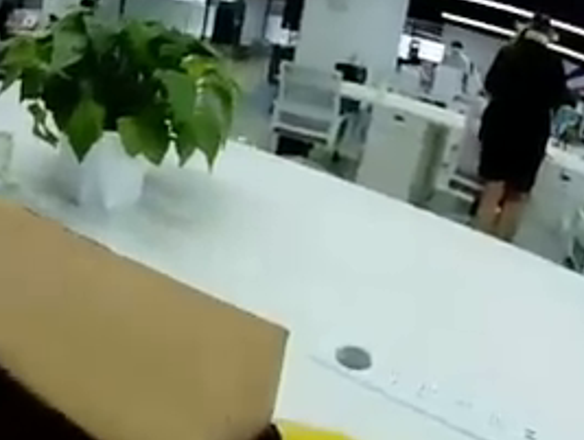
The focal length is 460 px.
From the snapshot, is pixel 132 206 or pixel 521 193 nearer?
pixel 132 206

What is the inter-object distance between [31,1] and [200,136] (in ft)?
20.217

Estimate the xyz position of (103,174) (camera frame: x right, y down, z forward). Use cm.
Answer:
(-27.6, -6.7, 64.1)

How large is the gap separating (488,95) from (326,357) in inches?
100.08

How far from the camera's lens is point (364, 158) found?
319.0 cm

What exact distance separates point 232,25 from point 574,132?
428.2cm

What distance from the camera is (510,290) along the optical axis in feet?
2.337

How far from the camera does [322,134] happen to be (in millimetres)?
3287

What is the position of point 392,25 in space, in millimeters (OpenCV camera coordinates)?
(1268, -2310, 5146)

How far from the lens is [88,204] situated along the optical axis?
26.11 inches

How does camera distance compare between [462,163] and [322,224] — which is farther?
[462,163]

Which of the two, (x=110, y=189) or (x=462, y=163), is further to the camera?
(x=462, y=163)

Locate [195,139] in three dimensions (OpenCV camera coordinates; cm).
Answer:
(-13.4, -11.4, 63.2)

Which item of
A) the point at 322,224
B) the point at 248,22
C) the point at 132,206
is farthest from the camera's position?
the point at 248,22

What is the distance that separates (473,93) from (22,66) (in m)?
5.517

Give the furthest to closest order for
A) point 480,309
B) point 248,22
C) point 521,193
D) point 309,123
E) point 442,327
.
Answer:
point 248,22 > point 309,123 > point 521,193 > point 480,309 > point 442,327

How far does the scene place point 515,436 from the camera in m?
0.394

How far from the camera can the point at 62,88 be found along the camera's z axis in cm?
54.1

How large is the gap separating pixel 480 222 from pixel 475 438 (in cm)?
256.2

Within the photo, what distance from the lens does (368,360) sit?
1.563ft

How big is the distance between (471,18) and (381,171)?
374.1 centimetres

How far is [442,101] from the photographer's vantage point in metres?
5.143

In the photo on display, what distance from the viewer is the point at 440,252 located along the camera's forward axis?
80.2cm
